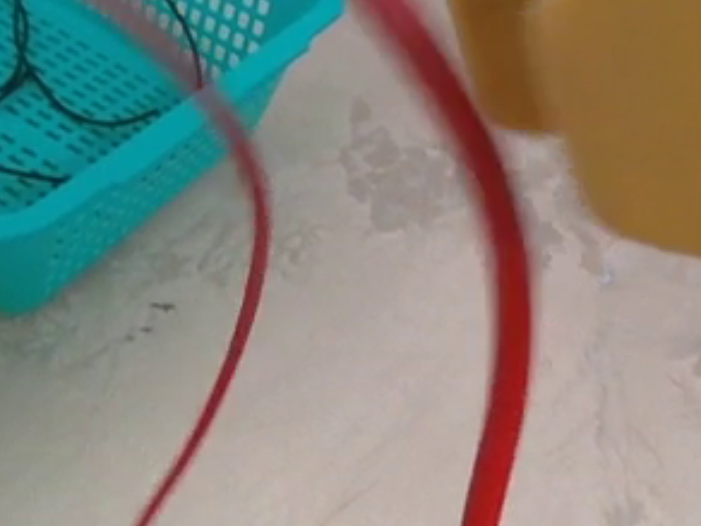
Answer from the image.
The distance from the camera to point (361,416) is 46.4 centimeters.
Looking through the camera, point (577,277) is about 55.2 centimeters away.
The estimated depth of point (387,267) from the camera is 53.1 centimeters.
